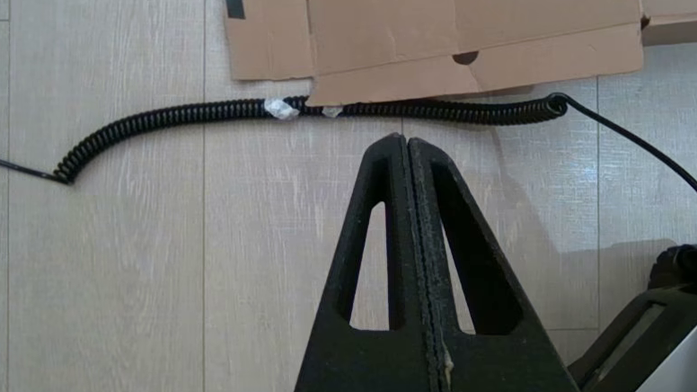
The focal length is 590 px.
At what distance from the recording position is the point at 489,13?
0.522 meters

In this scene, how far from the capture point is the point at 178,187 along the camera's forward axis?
1.949ft

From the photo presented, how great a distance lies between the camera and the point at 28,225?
59.6 cm

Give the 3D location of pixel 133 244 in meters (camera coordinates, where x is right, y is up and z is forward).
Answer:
(-0.222, -0.049, 0.596)

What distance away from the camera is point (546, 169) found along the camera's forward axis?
23.27 inches

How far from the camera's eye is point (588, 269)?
23.33 inches

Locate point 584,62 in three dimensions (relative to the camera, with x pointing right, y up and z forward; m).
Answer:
(0.199, 0.113, 0.483)

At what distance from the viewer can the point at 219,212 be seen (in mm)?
594

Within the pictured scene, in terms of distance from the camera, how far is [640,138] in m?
0.589

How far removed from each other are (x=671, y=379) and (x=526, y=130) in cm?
29.7

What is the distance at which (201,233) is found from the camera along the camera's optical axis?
0.595m

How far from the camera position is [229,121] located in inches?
23.00

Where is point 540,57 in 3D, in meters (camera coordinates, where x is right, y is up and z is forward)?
(0.167, 0.122, 0.501)

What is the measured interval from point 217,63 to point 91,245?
0.227m

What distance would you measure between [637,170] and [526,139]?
11.9 cm

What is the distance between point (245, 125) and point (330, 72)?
0.102 meters

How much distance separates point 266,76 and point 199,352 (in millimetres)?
291

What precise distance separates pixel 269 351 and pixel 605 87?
1.443ft
